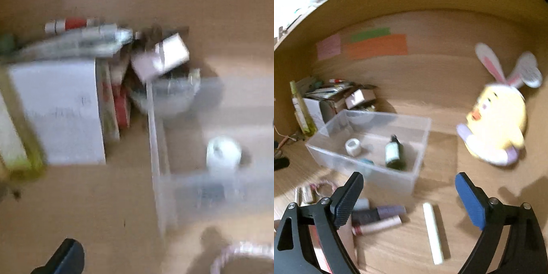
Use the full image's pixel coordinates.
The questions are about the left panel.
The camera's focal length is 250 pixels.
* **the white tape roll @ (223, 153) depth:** 25.8 centimeters.
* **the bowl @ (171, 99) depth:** 30.9 centimeters.
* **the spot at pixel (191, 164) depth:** 28.7 centimeters.
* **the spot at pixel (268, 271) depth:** 16.9 centimeters.
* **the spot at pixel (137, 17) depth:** 34.6 centimeters.
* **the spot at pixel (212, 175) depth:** 17.3 centimeters.
